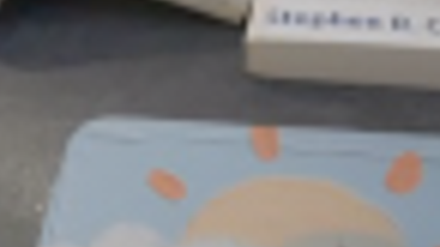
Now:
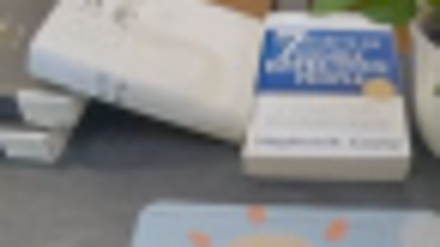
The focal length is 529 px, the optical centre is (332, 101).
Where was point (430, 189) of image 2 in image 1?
out of view
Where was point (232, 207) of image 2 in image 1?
[224, 129]
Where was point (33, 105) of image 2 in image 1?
out of view
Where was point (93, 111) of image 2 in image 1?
out of view
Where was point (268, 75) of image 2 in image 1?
out of view
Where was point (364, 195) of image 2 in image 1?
out of view
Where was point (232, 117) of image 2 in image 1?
out of view
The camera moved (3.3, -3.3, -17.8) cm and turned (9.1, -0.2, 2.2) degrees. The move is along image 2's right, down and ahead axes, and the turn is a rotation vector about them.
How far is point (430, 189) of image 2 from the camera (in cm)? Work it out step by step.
Match in image 1: out of view, so can't triangulate
Estimated depth: about 44.6 cm
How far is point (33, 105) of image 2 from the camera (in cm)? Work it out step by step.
Match in image 1: out of view, so can't triangulate
Estimated depth: about 42.9 cm
